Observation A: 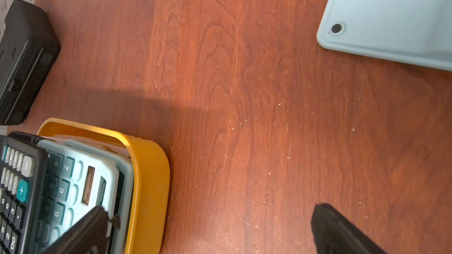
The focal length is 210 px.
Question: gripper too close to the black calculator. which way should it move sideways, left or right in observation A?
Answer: right

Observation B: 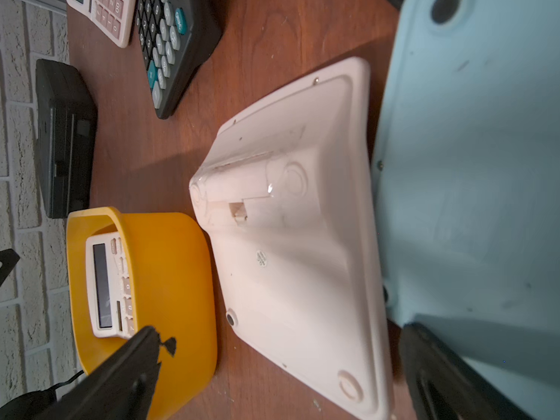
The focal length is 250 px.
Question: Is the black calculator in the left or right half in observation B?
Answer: left

